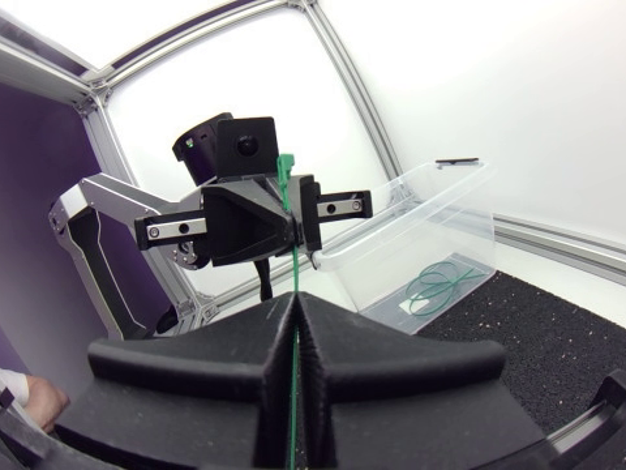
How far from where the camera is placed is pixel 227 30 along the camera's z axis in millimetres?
702

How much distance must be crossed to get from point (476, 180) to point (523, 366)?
23.9cm

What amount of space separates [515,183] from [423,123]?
0.28 meters

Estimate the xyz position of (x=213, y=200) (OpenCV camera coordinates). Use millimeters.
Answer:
(-58, -20, 164)

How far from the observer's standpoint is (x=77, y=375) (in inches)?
39.87

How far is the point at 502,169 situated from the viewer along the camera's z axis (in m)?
0.47

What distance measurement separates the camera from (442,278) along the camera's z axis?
385 millimetres

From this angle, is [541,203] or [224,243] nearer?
[224,243]

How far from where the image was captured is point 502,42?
1.005 feet

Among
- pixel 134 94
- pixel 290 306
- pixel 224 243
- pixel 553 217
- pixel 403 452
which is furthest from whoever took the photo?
pixel 134 94

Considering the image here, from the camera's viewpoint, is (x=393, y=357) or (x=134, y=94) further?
(x=134, y=94)

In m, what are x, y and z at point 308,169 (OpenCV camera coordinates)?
(-0.013, -0.189, 0.840)

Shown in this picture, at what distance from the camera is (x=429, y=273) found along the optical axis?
375 mm

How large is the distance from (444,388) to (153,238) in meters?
0.18

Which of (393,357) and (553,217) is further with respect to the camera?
(553,217)

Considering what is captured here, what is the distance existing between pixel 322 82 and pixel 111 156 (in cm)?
65.6

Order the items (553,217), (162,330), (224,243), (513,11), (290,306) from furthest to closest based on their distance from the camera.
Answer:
(162,330) > (553,217) > (513,11) > (224,243) > (290,306)

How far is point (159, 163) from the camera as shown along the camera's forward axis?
74.5 centimetres

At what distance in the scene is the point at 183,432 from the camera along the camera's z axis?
0.03 metres

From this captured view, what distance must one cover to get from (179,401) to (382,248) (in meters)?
0.32

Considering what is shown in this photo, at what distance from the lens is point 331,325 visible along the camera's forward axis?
0.221ft

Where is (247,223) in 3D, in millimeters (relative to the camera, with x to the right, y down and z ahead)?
(-38, -6, 170)

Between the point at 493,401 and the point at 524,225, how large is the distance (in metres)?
0.54
